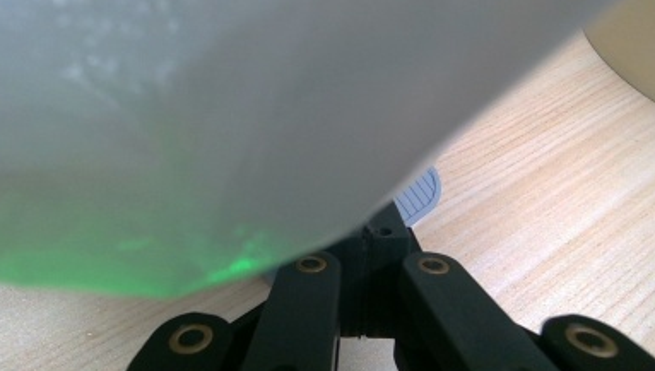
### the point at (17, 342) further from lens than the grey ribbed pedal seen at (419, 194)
no

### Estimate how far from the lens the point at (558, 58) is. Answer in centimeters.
20.2

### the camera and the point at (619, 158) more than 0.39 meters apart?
no

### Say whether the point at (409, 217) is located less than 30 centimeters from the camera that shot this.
yes

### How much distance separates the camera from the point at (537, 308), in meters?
0.123

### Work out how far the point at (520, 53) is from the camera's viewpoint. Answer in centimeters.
20.0

